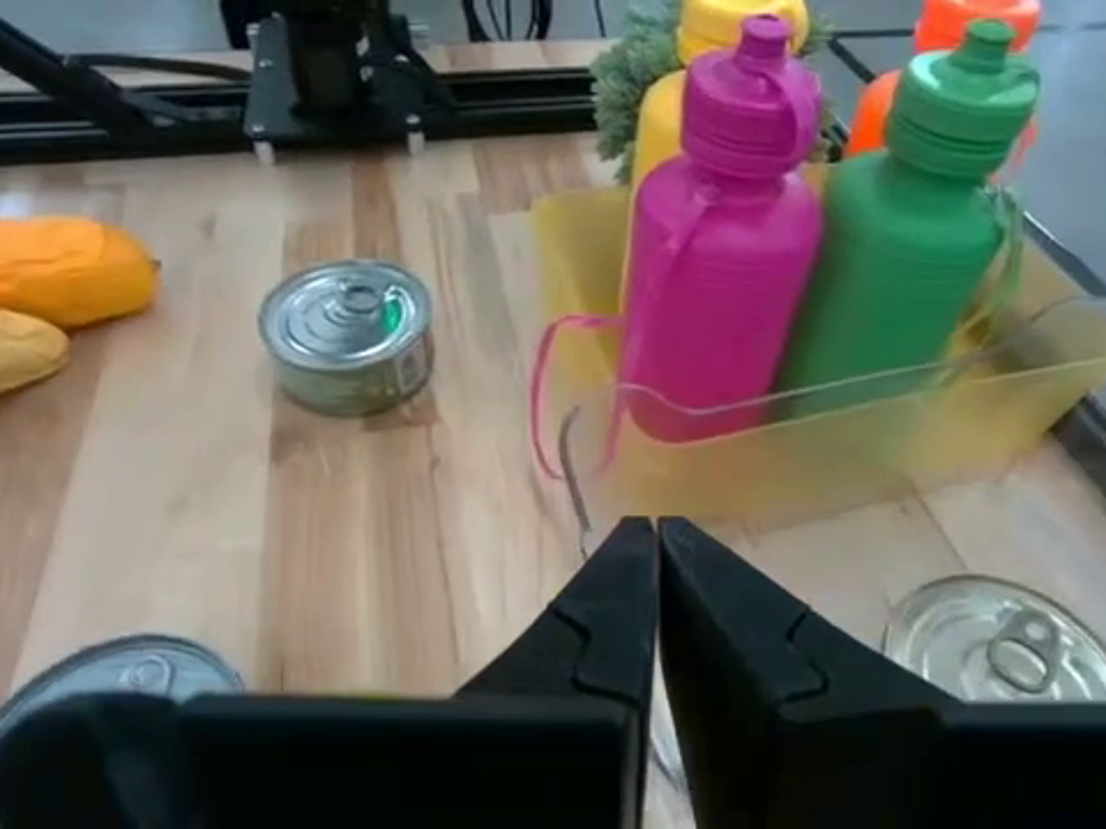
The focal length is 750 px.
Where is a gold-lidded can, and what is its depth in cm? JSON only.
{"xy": [344, 314], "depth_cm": 38.2}
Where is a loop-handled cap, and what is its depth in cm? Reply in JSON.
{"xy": [750, 130], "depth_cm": 24.5}
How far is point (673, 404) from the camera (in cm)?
30.9
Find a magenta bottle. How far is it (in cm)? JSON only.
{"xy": [729, 215], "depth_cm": 26.7}
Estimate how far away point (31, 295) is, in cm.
37.6
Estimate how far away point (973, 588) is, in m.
0.278
